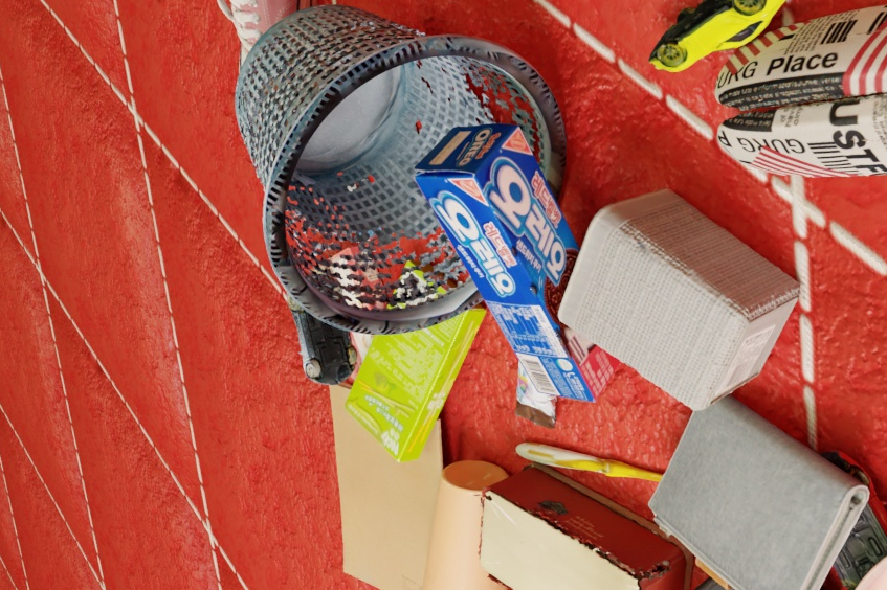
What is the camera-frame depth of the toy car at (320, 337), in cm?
89.6
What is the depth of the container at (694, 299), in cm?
60.8
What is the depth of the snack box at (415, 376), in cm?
83.6
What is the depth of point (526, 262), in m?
0.623
